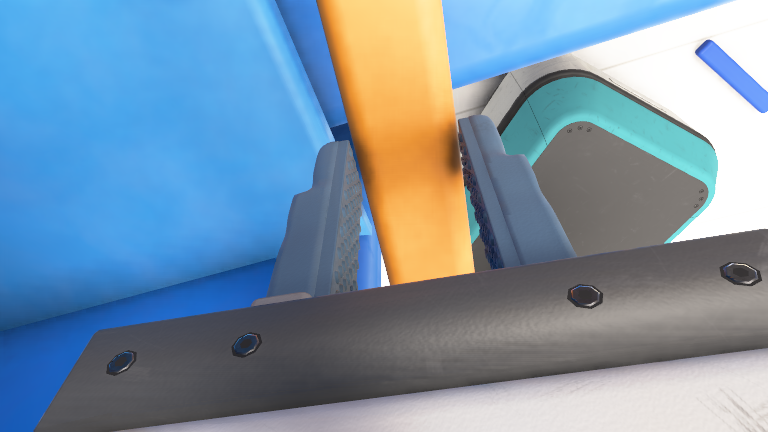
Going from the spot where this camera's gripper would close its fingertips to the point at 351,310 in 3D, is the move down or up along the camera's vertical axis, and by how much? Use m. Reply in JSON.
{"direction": "down", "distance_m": 0.035}

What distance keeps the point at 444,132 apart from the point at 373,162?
0.03m

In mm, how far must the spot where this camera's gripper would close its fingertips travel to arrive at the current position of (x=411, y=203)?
17

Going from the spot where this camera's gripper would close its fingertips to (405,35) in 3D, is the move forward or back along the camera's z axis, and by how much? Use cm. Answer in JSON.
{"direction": "back", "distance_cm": 2.5}

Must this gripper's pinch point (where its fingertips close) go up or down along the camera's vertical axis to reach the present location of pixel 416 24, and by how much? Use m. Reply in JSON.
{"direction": "up", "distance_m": 0.033}

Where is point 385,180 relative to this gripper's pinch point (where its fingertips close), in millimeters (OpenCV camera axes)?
(-7, 8, 2)

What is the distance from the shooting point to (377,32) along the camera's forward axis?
0.14 metres

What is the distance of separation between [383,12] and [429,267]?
0.306 feet

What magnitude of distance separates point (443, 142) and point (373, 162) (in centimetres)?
2.4

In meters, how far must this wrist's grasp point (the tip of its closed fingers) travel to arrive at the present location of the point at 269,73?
0.14

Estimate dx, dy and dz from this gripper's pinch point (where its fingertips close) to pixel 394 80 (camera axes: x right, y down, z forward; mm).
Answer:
(-5, -20, -18)

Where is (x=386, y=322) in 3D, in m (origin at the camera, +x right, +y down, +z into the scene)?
(0.000, 0.016, 0.073)

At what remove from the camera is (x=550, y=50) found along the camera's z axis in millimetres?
291

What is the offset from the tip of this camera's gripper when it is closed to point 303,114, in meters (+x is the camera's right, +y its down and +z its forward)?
(-0.054, -0.038, 0.118)

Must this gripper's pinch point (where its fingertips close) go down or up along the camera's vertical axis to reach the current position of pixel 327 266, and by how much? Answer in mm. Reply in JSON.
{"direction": "down", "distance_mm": 31}

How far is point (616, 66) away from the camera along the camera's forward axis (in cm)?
104.8

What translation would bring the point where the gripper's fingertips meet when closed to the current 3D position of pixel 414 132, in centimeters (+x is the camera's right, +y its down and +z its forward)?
(0.2, -0.6, -0.8)

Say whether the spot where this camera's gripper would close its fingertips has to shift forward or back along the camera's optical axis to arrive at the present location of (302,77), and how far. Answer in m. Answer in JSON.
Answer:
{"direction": "forward", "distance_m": 0.114}

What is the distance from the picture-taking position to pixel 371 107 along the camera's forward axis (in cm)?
14.9

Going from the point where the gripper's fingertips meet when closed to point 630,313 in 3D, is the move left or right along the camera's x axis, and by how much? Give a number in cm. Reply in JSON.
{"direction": "right", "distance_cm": 2.5}
